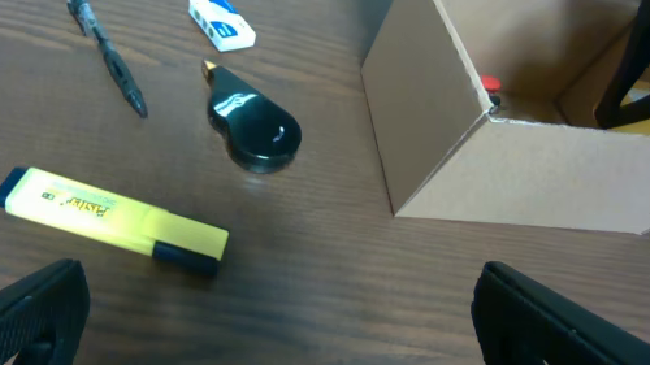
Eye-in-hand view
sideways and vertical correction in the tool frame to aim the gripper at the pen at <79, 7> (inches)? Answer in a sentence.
The gripper should go 5.7 in to the left and 0.9 in up.

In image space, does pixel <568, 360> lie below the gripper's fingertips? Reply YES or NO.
YES.

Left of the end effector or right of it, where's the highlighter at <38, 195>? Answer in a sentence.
To bring the tool in line with the highlighter at <38, 195>, nudge it left.

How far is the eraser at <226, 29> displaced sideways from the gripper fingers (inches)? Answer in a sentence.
The side offset from the fingertips to the eraser at <226, 29> works out to 1.5 in to the left.

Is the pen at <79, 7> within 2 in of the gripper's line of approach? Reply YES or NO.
NO

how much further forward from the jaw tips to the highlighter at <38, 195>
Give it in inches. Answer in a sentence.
Measured along the approach axis, the fingertips are short of the highlighter at <38, 195> by 4.0 in.

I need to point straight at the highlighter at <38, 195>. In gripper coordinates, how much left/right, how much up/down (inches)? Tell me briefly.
You'd move 4.6 in to the left and 1.8 in down.

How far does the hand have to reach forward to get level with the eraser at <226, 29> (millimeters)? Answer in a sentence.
The forward distance from the fingertips along the tool axis to the eraser at <226, 29> is 247 mm.

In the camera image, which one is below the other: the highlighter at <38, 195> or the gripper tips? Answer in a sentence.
The gripper tips appear below the highlighter at <38, 195> in the camera image.

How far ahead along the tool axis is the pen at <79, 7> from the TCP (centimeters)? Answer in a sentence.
The remaining forward travel before the fingers are even with the pen at <79, 7> is 24.6 cm.

